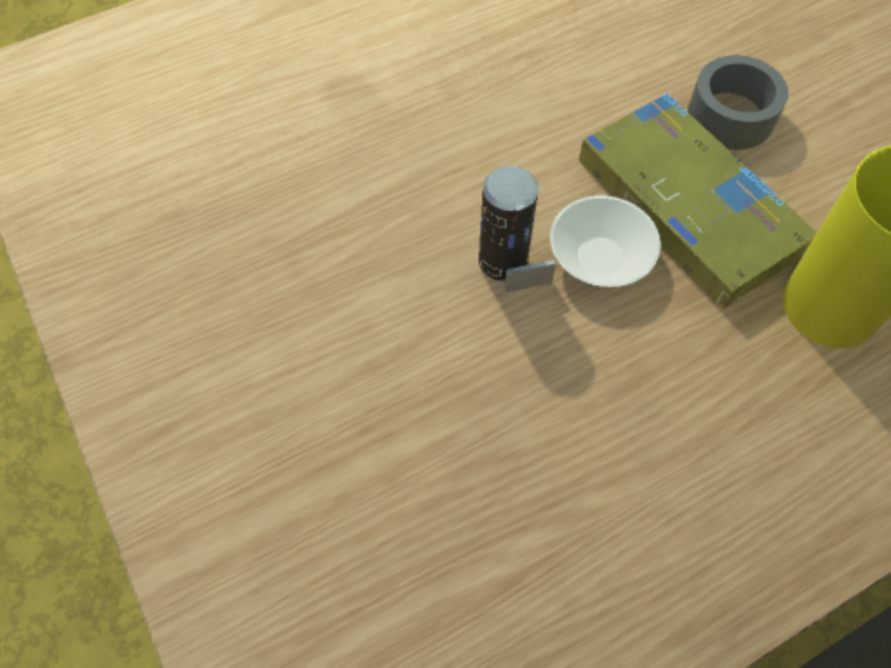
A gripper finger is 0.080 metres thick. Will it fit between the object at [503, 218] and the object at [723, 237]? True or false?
true

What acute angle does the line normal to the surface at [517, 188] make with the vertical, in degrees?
0 deg

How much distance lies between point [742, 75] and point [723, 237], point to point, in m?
0.246 metres

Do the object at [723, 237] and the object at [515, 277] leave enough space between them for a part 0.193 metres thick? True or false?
false

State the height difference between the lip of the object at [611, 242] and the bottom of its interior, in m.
0.031 metres

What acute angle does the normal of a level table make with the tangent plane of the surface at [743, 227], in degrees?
90 deg

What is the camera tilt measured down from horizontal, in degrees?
62 deg

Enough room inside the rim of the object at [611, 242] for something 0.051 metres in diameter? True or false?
true

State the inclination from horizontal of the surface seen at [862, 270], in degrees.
89 deg

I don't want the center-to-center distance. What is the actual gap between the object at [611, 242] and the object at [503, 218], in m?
0.022 metres

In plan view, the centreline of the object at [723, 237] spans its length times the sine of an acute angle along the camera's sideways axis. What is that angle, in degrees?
34 deg

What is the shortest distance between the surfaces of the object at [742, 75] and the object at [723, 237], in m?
0.017 metres

